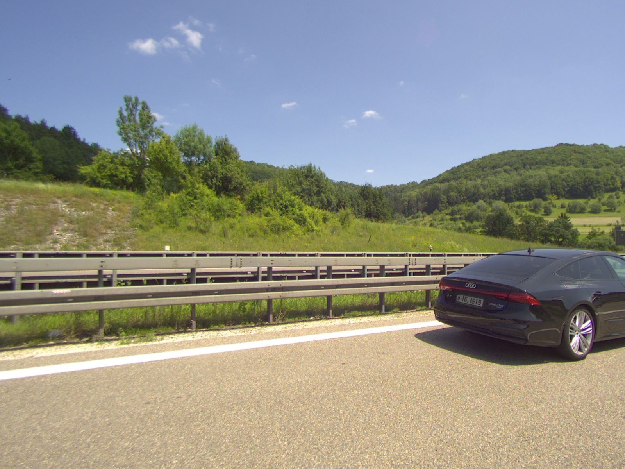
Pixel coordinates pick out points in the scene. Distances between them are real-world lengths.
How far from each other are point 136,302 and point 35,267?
4.42 ft

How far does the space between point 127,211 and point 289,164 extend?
39678 millimetres

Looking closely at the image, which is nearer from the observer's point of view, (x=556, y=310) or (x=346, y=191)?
(x=556, y=310)

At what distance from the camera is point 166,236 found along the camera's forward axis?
28.5 m

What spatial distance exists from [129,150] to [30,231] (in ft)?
91.9

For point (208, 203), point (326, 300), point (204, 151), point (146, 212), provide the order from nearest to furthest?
1. point (326, 300)
2. point (146, 212)
3. point (208, 203)
4. point (204, 151)

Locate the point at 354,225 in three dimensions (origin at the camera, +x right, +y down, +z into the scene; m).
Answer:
(4.27, -0.83, 38.14)

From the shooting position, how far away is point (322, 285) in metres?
7.44

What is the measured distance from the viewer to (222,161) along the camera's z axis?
5092 centimetres

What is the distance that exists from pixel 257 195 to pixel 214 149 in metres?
18.8

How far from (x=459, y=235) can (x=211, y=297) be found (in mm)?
40556

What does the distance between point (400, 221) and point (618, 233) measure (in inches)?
1329

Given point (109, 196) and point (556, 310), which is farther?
point (109, 196)

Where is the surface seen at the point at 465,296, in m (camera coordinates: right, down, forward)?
(1.99, 0.77, 4.87)

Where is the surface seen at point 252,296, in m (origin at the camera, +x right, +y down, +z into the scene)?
(-1.03, 1.04, 6.81)

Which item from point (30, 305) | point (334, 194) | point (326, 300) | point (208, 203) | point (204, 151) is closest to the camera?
point (30, 305)

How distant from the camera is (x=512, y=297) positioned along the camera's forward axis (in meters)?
4.45

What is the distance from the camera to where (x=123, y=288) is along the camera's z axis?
19.3 feet

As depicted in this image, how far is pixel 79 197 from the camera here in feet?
104

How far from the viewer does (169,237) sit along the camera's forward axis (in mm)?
28001

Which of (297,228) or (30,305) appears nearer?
(30,305)

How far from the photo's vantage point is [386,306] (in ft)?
28.4

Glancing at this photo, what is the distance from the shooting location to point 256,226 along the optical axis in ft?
106
